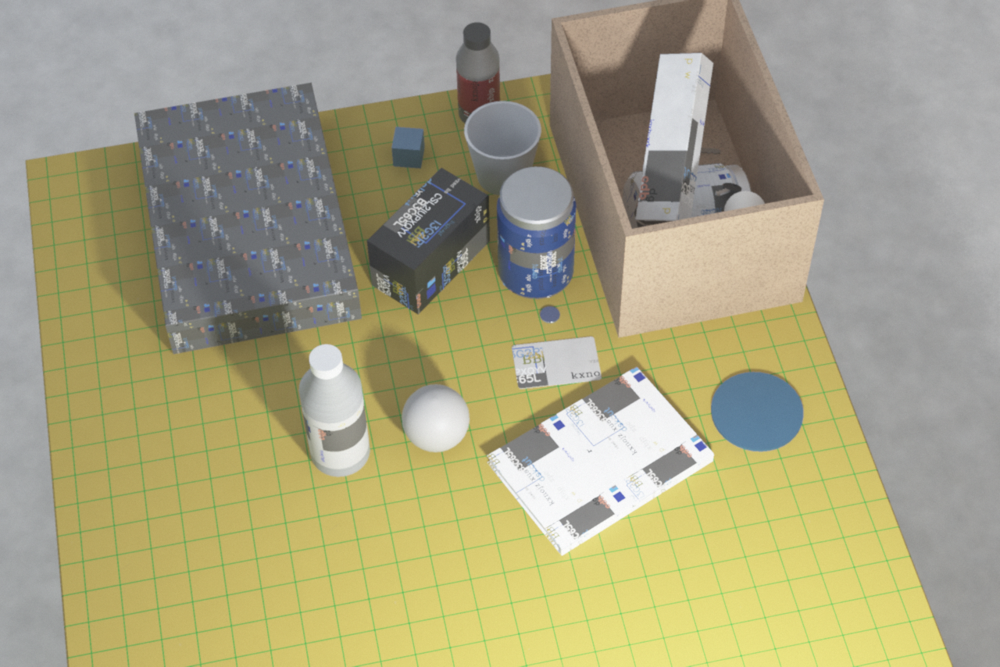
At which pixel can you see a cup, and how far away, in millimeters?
[501,141], 2027 millimeters

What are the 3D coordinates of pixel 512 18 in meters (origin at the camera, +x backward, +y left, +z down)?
(-3.132, -0.022, -0.539)

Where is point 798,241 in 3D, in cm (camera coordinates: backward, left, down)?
(-183.5, -29.9, -9.2)

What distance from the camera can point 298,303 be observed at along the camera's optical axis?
187.2cm

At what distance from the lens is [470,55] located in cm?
198.7

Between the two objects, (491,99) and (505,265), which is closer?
(505,265)

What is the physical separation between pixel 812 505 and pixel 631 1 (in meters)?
1.556

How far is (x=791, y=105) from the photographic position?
3.011 metres

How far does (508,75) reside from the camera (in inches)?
120.32

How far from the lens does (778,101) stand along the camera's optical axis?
186.1 cm

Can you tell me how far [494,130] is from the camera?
2014 mm

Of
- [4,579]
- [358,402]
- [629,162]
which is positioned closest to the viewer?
[358,402]

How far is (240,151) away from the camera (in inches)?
78.14

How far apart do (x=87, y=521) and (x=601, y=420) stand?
1.690 feet

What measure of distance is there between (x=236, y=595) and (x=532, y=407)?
1.156 feet

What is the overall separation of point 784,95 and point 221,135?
129.7cm

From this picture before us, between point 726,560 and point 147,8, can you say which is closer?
point 726,560

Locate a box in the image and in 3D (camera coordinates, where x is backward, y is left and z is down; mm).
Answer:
[244,219], at (-1931, 269, -121)

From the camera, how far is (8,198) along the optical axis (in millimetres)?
2916
